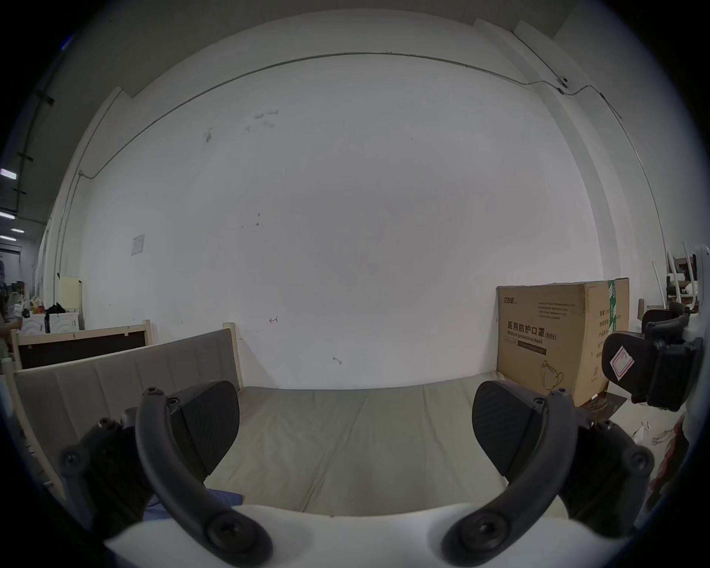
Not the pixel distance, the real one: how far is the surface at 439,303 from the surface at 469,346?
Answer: About 30.6 centimeters apart.
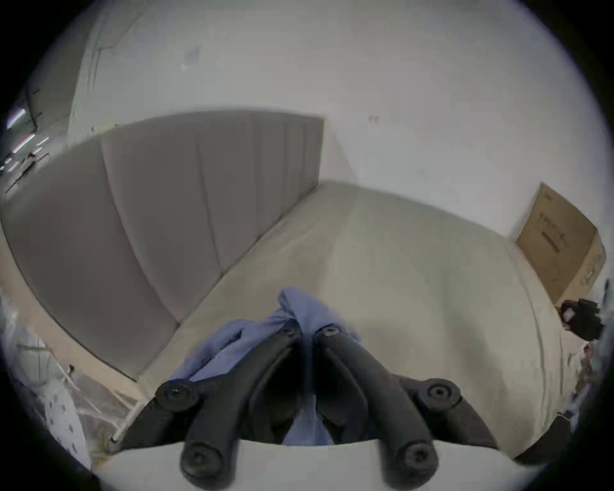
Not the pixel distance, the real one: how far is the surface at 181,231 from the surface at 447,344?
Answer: About 57.5 centimeters apart.
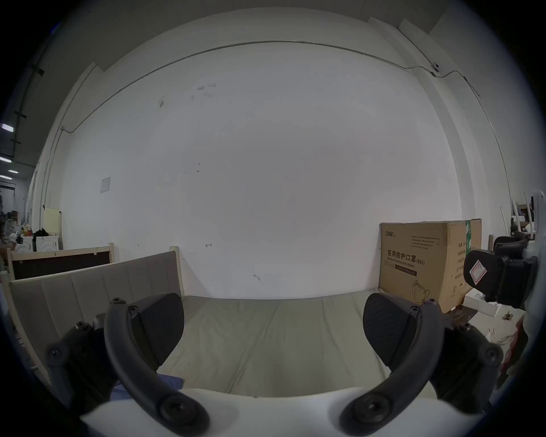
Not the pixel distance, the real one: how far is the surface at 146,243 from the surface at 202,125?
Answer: About 109.2 centimeters apart.
